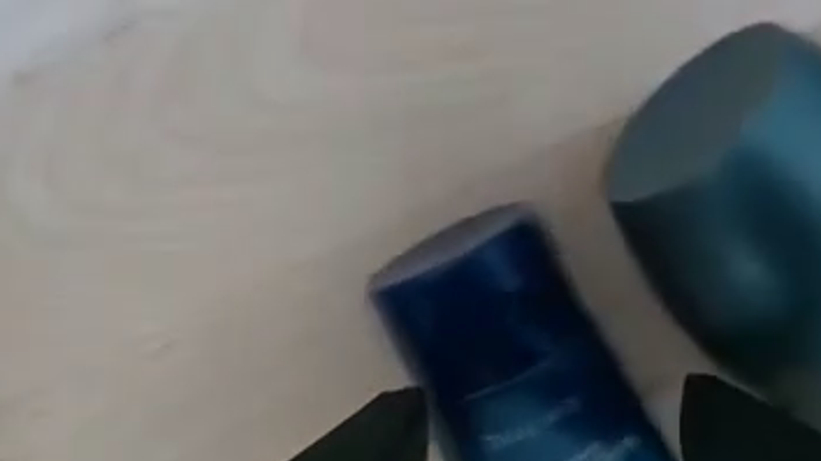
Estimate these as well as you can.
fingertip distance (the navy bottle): 0.2 in
